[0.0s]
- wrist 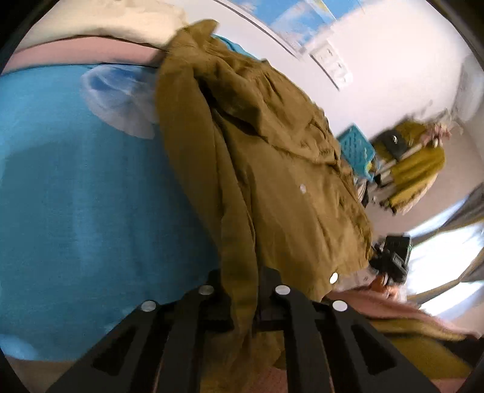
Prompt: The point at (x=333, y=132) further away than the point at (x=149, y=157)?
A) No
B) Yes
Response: B) Yes

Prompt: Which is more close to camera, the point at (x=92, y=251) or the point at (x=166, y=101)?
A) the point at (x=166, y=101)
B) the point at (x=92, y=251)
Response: B) the point at (x=92, y=251)

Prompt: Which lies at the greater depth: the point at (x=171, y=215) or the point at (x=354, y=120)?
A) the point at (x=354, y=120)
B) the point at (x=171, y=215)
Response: A) the point at (x=354, y=120)

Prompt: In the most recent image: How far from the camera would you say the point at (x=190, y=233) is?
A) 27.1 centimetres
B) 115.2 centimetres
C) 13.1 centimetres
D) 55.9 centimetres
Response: C) 13.1 centimetres

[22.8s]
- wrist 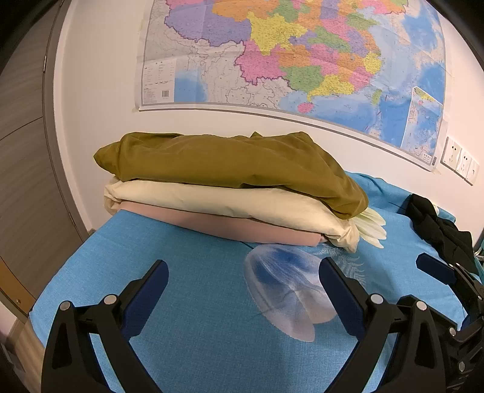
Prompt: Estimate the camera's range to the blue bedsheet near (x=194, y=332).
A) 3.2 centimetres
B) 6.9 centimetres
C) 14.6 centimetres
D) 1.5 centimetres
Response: C) 14.6 centimetres

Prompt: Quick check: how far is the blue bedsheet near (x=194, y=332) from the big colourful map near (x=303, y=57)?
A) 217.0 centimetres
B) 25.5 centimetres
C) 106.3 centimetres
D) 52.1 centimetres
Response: D) 52.1 centimetres

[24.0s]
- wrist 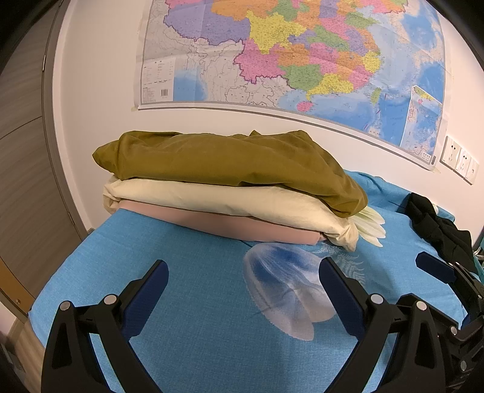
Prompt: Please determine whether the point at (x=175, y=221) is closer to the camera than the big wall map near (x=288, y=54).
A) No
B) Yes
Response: B) Yes

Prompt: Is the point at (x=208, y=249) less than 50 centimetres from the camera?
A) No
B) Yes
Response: B) Yes

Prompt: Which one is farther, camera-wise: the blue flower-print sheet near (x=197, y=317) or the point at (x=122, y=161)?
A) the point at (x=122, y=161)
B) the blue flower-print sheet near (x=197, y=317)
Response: A) the point at (x=122, y=161)

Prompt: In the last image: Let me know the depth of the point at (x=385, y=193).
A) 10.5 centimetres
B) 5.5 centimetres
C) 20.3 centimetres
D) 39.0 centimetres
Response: D) 39.0 centimetres

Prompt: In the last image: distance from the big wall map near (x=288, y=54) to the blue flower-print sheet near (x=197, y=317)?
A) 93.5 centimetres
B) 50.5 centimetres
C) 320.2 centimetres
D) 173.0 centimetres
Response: B) 50.5 centimetres

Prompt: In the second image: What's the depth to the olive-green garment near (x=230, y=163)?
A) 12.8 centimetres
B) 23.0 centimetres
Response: B) 23.0 centimetres

